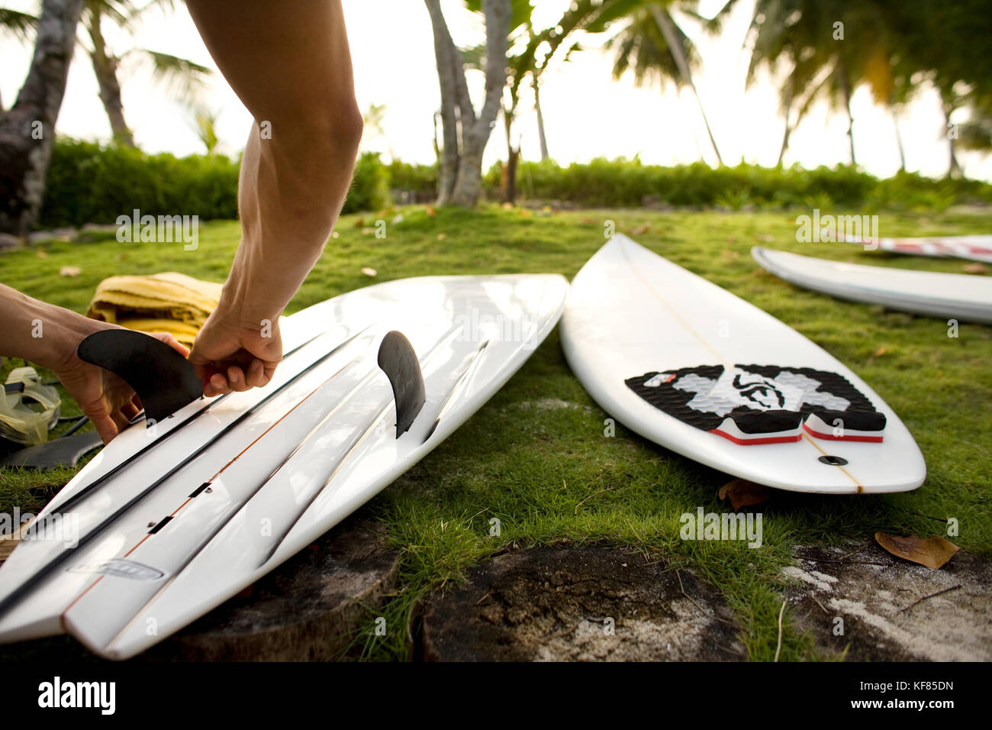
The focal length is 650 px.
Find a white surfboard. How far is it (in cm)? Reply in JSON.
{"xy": [728, 380], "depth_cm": 87.7}
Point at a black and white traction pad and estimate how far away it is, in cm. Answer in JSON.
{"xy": [764, 402], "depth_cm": 81.6}
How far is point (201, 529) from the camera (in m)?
0.555
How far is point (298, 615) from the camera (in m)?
0.514
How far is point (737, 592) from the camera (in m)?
0.567
